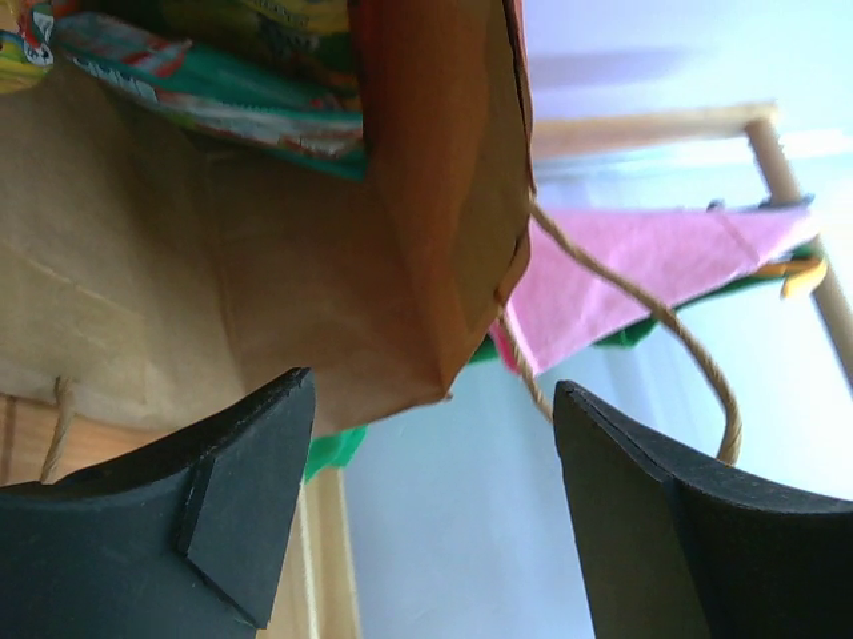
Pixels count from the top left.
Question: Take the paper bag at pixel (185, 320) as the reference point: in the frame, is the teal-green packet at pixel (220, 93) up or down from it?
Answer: up

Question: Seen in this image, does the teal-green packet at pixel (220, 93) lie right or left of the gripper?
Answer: left

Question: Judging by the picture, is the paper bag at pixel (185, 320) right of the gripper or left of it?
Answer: left

